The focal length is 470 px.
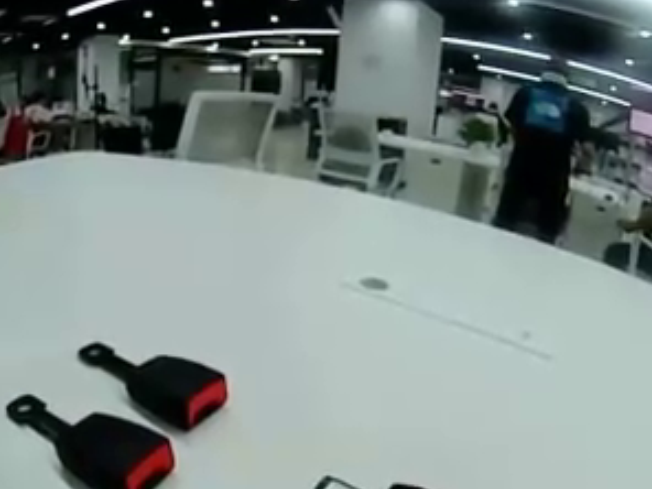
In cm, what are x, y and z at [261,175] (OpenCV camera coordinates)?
(-19.2, -21.6, 140.9)

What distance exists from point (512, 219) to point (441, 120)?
323.8cm

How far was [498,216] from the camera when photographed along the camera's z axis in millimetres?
2839

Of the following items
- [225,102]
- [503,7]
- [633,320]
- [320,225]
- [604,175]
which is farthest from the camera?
[503,7]

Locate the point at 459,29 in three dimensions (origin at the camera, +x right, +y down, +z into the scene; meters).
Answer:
(1.949, -3.111, 5.944)

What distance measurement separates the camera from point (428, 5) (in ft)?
18.166

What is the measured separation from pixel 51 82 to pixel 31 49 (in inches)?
25.72

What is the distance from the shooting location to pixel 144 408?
328mm

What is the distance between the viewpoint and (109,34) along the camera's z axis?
6.132 meters

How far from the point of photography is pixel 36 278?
22.04 inches

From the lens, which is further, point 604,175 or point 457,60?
point 457,60

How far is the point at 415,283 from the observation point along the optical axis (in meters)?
0.668

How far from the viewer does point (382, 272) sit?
69.3 centimetres

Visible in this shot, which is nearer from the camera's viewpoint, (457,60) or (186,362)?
(186,362)

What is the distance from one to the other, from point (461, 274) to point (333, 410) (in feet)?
1.427

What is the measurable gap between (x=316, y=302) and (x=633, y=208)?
3067mm

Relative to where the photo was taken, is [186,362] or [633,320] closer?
[186,362]

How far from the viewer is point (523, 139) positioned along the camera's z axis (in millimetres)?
2638

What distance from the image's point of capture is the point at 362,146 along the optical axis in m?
3.589

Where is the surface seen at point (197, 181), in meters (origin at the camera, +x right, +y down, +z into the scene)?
(-0.347, -0.182, 1.247)

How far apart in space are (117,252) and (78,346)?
296mm

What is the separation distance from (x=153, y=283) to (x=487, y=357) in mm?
423

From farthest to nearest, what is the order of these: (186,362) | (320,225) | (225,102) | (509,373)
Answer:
1. (225,102)
2. (320,225)
3. (509,373)
4. (186,362)
